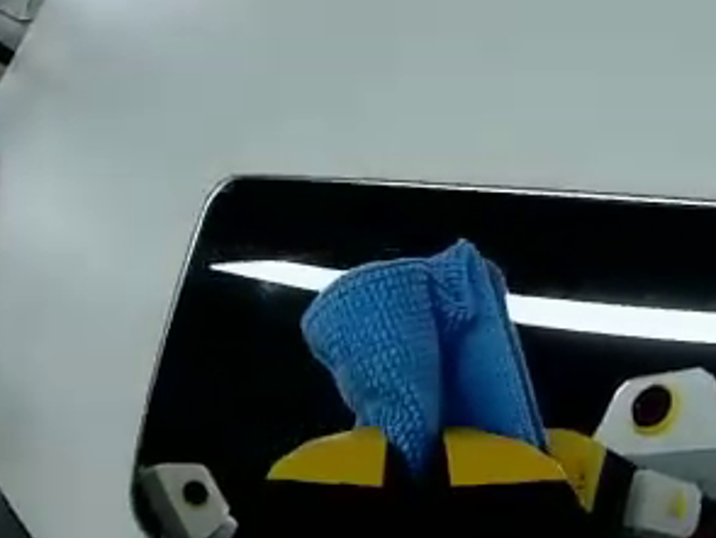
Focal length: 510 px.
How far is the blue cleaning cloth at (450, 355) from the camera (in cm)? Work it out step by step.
Actual span: about 4.0 cm
Opposite edges: (337, 387), (518, 337)
Span in pixels = sqrt((518 - 337)^2 + (387 - 337)^2) = 188 px
Distance from the camera = focal length * actual span / span in pixels = 510 * 4.0 / 188 = 10.9 cm
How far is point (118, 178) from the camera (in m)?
0.272
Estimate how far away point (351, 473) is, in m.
0.081
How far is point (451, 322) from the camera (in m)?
0.108
